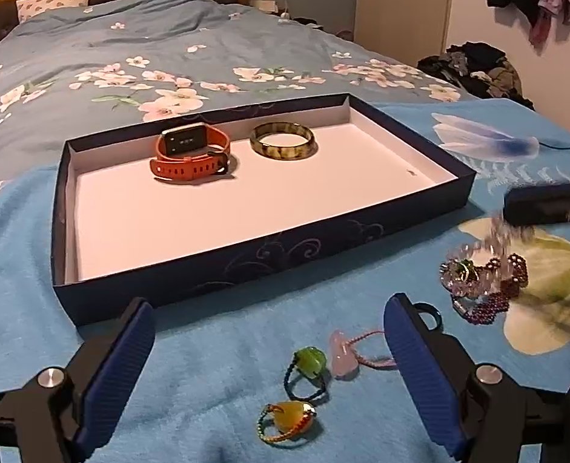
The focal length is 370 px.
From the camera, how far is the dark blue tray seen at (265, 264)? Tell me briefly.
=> Estimated at 212 mm.
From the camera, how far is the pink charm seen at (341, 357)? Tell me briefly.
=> Estimated at 175 mm.
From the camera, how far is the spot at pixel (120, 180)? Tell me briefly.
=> Estimated at 293 mm.
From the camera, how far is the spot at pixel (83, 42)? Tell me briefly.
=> Estimated at 1036 mm.
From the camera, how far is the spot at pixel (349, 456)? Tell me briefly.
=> Estimated at 138 mm.
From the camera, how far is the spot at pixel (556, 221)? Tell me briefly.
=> Estimated at 158 mm.
